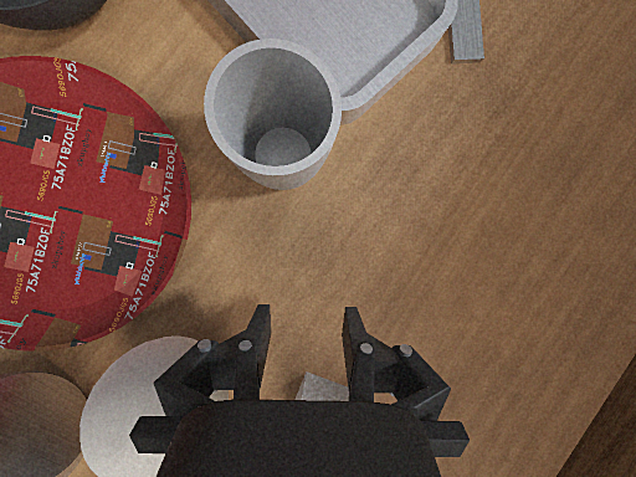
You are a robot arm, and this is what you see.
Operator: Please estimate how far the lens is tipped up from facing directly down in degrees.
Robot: 4 degrees.
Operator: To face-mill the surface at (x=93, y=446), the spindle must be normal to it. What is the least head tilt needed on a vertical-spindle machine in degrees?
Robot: 23 degrees.
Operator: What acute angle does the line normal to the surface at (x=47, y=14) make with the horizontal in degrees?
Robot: 8 degrees.
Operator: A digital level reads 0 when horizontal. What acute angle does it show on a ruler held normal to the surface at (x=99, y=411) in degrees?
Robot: 55 degrees.
